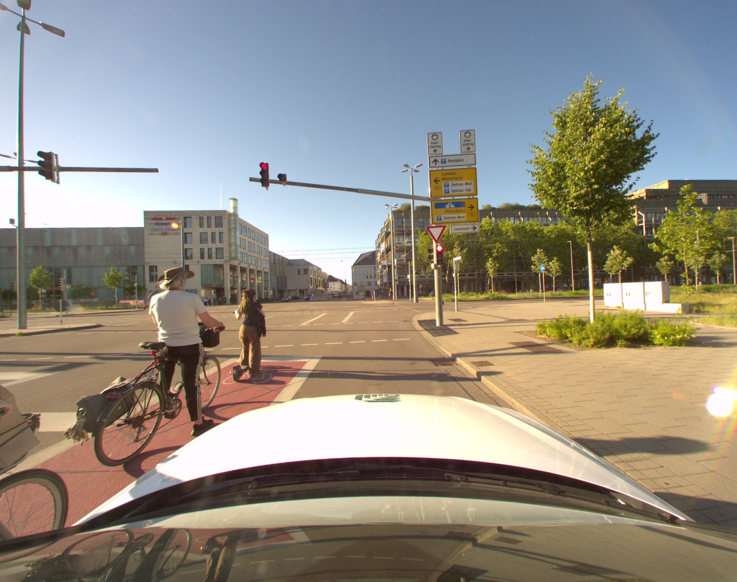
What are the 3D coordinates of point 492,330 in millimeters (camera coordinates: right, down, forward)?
(3981, 1343, 9209)

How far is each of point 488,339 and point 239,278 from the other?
229 feet

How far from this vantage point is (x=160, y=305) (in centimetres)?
284

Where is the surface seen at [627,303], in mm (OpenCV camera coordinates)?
(13855, 753, 15049)

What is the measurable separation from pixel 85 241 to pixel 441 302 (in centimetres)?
7687

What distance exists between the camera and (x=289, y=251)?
111 ft

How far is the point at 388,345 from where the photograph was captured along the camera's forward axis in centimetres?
760

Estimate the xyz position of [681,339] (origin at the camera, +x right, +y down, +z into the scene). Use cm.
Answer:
(716, 115, 640)

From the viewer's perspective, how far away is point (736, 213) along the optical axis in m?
59.0

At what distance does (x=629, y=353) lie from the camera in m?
5.38

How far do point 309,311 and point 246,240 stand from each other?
59.2 metres

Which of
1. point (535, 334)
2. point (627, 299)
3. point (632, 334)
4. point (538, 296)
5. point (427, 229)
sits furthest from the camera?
point (538, 296)

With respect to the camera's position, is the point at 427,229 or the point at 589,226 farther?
the point at 427,229

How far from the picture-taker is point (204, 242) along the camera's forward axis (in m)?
61.7

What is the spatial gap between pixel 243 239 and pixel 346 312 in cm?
6142

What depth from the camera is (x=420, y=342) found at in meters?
7.92

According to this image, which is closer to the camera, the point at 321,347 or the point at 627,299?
the point at 321,347

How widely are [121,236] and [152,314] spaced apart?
7848 centimetres

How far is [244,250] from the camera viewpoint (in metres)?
70.3

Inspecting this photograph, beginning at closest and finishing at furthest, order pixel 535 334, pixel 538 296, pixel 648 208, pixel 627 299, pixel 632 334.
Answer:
1. pixel 632 334
2. pixel 535 334
3. pixel 627 299
4. pixel 538 296
5. pixel 648 208

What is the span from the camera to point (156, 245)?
198ft

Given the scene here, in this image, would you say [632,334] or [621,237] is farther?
[621,237]

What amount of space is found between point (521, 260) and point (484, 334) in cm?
6940
